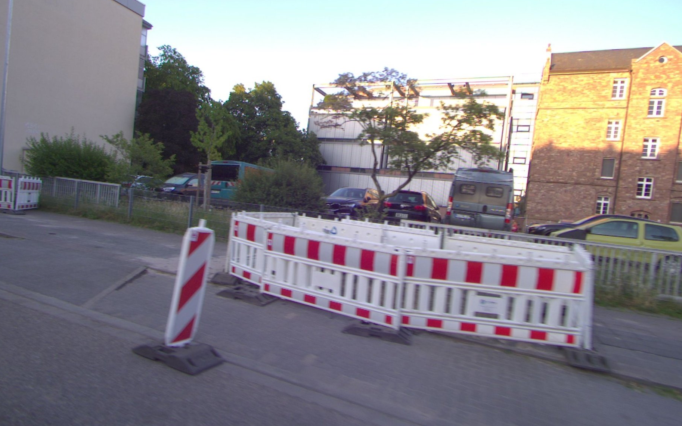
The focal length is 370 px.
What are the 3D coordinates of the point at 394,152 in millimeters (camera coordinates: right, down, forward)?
(1242, -1337, 8590)

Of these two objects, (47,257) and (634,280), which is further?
(634,280)

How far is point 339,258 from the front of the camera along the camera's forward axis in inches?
186

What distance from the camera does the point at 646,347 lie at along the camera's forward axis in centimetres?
490

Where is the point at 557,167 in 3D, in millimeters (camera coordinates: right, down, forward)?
(23235, -4677, 39918)

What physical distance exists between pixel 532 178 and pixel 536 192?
1.47 metres

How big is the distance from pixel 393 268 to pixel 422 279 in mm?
378

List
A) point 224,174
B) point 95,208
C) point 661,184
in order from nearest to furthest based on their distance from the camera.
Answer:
point 95,208, point 224,174, point 661,184

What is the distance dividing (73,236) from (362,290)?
23.8 feet

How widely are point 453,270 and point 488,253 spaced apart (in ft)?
8.66

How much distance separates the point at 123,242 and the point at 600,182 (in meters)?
43.6

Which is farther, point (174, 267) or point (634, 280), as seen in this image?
point (634, 280)

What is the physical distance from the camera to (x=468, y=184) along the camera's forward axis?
12269mm

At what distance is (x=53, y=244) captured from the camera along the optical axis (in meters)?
7.76

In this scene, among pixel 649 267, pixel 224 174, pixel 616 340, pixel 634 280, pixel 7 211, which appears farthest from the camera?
pixel 224 174

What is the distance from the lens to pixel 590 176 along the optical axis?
38649 millimetres

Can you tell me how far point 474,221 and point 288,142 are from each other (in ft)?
105

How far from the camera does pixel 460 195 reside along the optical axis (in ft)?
40.6

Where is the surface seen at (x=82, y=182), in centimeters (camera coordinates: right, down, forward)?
(-1014, -117, 1444)

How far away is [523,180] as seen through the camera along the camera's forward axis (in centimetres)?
4545

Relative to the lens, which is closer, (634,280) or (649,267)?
(634,280)

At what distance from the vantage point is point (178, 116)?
3229 cm

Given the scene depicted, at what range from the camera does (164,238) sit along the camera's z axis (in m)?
10.2
